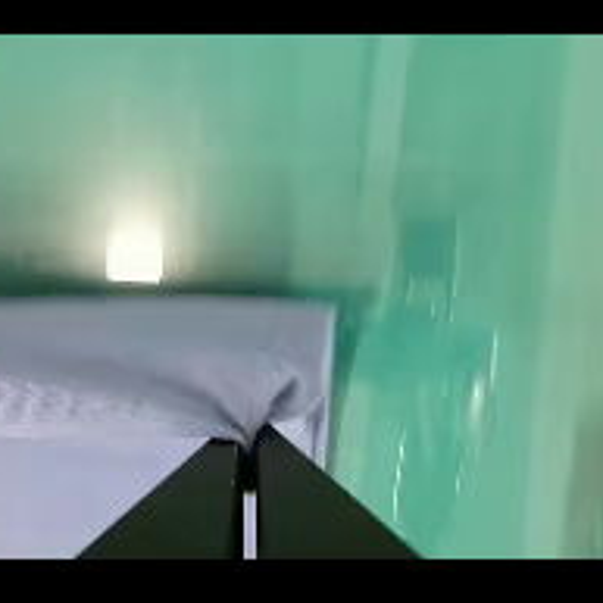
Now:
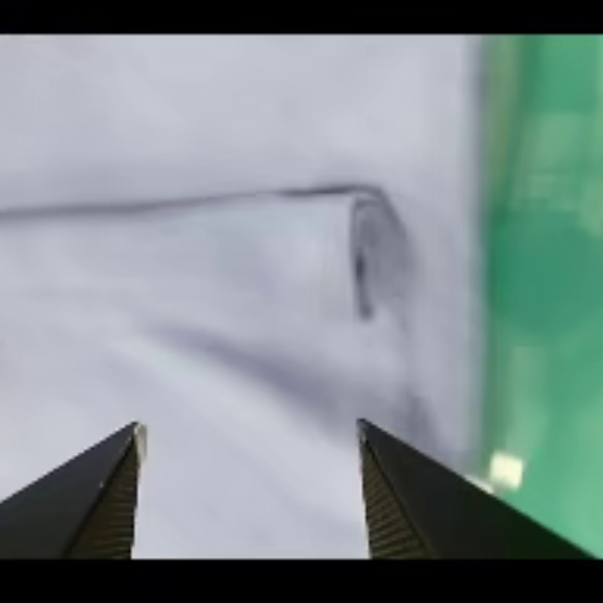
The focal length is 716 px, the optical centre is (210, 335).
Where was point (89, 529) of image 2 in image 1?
on the gripper
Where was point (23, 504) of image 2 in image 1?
on the gripper
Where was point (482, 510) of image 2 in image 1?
on the gripper
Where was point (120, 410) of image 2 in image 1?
out of view
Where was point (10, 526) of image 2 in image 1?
on the gripper
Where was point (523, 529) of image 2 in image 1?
on the gripper
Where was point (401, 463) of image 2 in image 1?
on the gripper
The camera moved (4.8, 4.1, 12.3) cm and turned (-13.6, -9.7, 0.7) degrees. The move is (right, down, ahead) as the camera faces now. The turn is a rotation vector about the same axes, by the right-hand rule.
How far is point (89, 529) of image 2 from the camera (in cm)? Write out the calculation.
Same point in image 1: it moves with the camera, so can't triangulate
Depth by eye ≈ 12.7 cm
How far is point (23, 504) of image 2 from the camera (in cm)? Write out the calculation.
Same point in image 1: it moves with the camera, so can't triangulate
Depth by eye ≈ 12.0 cm
